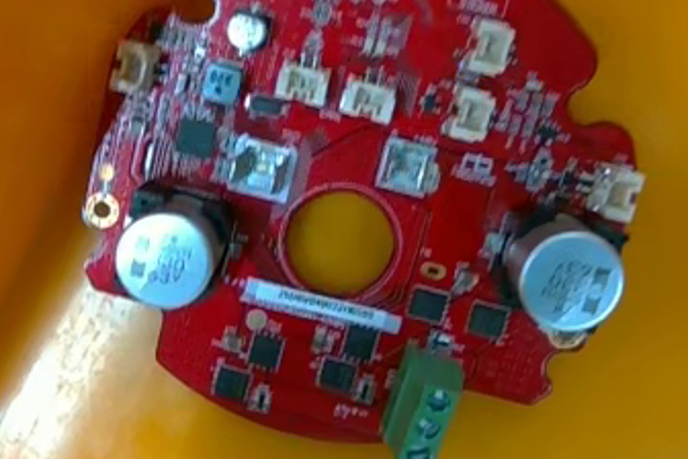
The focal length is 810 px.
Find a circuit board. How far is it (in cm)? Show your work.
Position in the image: (449, 91)
Edge pixels: (105, 111), (616, 251)
Size in the image = √((616 − 105)² + (251 − 111)²) = 530 px
Real size ≈ 8.5 cm
Distance = focal length × real size / size in the image = 810 × 8.5 / 530 = 13.0 cm
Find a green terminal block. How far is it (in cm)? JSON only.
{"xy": [426, 396], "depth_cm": 12.9}
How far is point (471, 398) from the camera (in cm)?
14.8
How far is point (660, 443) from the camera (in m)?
0.147
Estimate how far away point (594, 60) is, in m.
0.130
